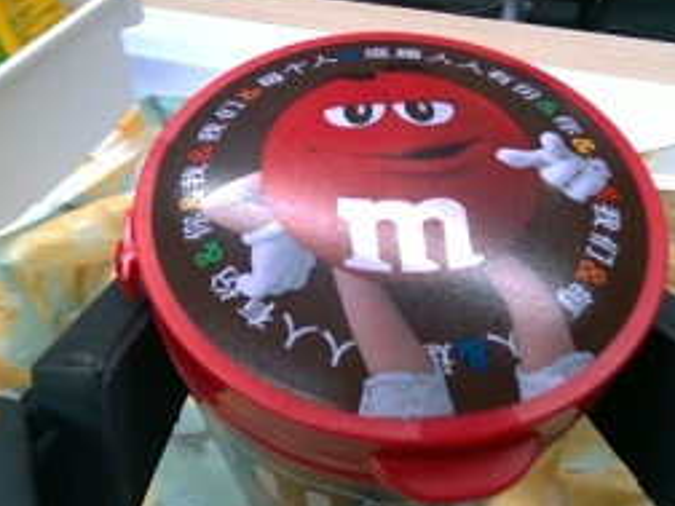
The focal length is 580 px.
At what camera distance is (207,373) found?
0.057 m

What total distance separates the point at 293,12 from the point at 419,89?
1.427ft

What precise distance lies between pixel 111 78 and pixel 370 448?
0.323 meters

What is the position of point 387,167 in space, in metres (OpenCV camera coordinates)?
(0.006, -0.010, 0.070)

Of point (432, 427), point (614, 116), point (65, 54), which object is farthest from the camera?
point (614, 116)

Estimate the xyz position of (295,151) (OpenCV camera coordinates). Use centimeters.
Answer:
(-0.5, -1.2, 7.1)

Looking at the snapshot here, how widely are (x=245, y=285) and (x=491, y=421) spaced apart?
0.091 ft

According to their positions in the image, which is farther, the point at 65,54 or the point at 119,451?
the point at 65,54

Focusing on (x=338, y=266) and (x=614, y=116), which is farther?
(x=614, y=116)

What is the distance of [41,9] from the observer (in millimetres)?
306

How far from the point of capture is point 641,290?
0.062 meters

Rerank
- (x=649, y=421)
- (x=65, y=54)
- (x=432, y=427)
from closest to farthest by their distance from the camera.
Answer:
(x=432, y=427)
(x=649, y=421)
(x=65, y=54)

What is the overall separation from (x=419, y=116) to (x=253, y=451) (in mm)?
46

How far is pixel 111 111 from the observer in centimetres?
33.4

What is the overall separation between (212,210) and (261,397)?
23 millimetres

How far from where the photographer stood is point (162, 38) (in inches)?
17.03

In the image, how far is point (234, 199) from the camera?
0.067m

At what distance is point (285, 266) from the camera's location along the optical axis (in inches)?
2.45

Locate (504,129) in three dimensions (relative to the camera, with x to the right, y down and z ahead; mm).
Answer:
(21, -16, 75)

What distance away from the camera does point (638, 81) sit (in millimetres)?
359

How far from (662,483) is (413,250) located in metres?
0.046

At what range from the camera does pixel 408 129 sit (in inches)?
2.91
